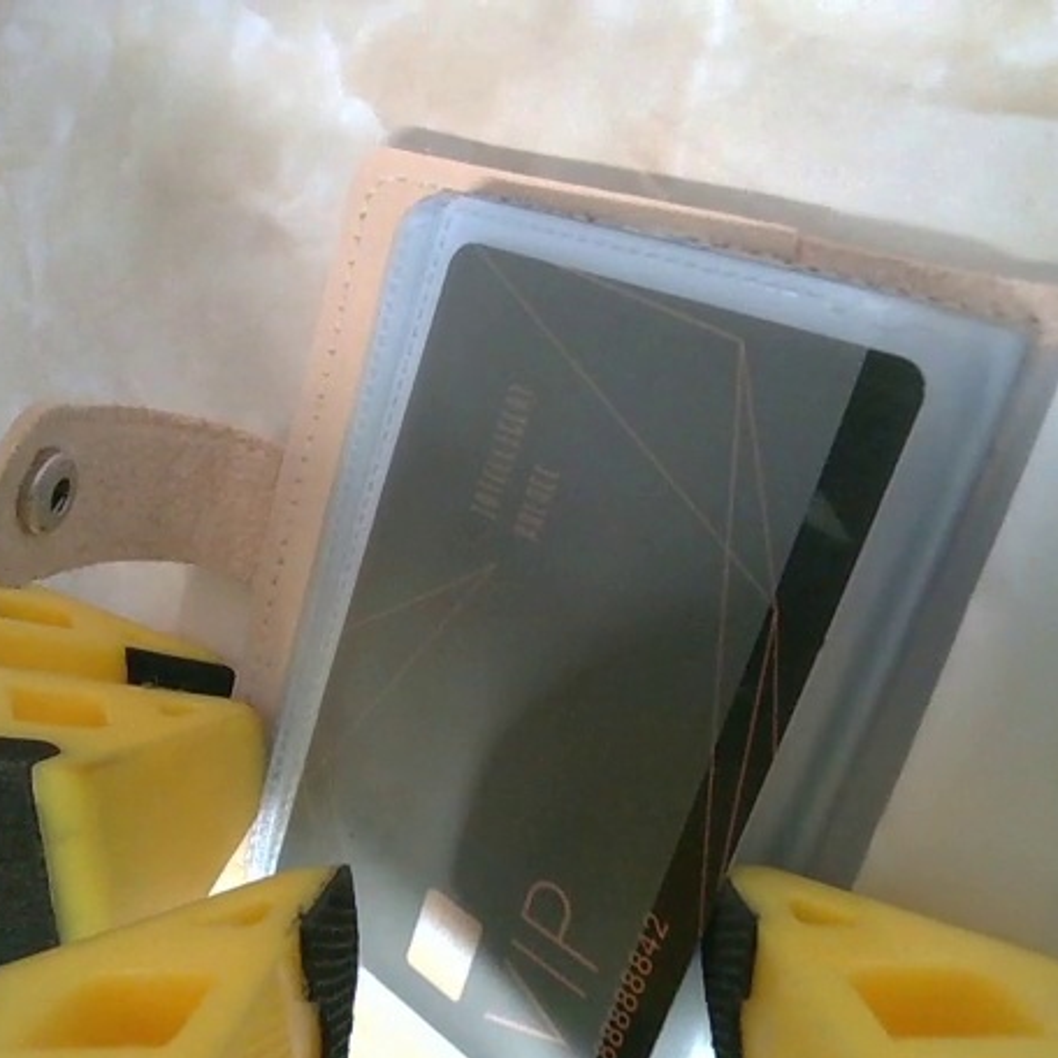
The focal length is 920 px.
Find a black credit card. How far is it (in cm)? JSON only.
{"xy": [634, 476], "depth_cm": 9.1}
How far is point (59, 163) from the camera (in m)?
0.155
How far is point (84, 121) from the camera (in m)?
0.151
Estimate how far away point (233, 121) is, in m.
0.134
